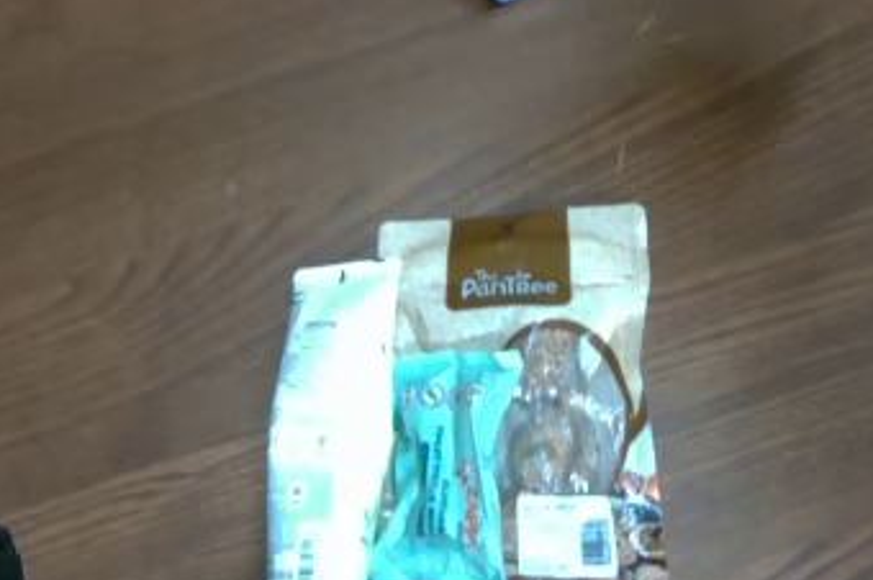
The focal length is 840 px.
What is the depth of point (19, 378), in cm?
48.8
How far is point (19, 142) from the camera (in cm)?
53.1
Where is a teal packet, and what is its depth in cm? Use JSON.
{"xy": [437, 550], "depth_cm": 42.0}
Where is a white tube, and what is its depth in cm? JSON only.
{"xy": [329, 417], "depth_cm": 44.6}
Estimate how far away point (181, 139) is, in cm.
53.0
